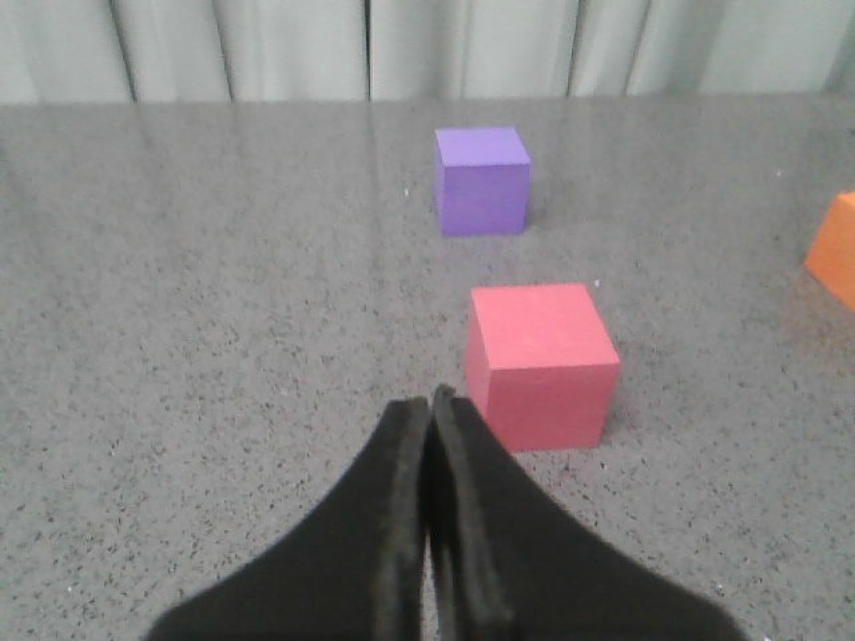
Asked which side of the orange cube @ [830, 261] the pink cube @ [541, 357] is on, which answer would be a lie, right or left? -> Right
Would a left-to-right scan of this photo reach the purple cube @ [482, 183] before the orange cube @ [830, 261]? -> Yes
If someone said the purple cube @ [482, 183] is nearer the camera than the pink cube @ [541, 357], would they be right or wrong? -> Wrong
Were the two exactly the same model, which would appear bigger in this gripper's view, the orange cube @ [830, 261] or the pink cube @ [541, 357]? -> The pink cube
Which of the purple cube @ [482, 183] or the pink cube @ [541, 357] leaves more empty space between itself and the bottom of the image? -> The purple cube
